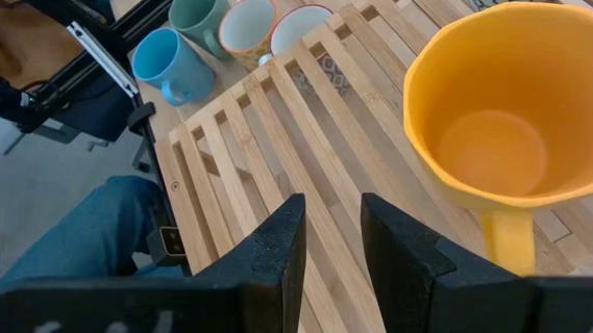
Along the approach axis only, how far from the fingertips to the orange mug @ [505, 124]? about 106 millimetres
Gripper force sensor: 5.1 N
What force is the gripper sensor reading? 5.1 N
Sideways, where's the orange mug @ [505, 124] compared to the fingertips? right 115 millimetres
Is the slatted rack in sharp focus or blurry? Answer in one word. Sharp
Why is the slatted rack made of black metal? It isn't; it's light-coloured wood.
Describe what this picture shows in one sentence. A gripper with two dark fingers is over a slatted wooden rack, with a yellow-orange mug close by on the right, more mugs at the top left and a person's blue-clad leg at the left.
